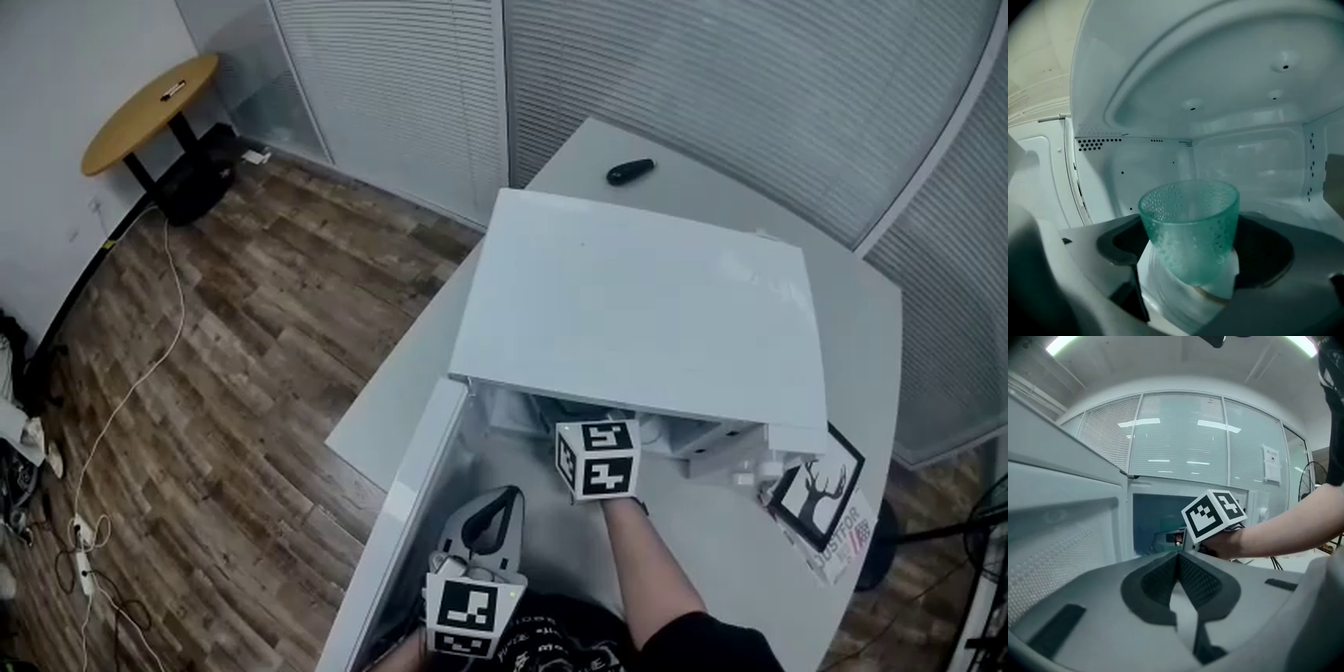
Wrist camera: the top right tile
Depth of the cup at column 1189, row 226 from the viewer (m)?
0.048 m
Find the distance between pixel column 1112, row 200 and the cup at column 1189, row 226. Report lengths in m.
0.129 m
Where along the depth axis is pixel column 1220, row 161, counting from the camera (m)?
0.240 m
